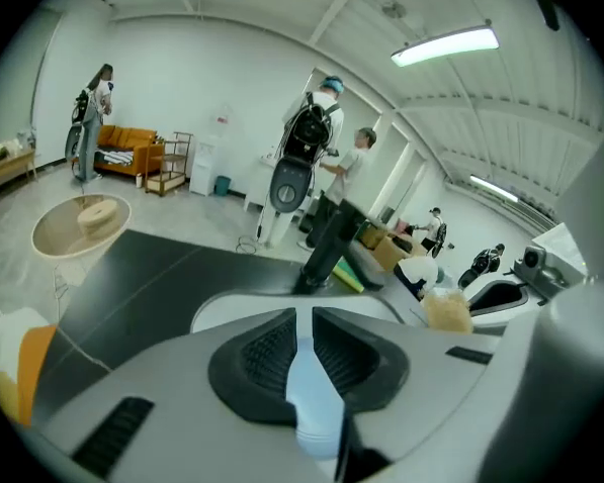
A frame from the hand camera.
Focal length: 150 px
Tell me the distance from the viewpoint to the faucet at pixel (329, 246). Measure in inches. About 11.3 inches from the camera.
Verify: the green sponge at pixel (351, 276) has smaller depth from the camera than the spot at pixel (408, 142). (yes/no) Yes.
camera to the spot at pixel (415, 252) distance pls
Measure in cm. 242.3 centimetres from the camera.
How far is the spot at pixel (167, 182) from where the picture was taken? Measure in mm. It's 1489 millimetres away.
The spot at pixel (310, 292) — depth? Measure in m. The spot at pixel (310, 292) sits about 0.302 metres away.
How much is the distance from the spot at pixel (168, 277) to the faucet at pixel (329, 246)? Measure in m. Just about 0.280 metres.
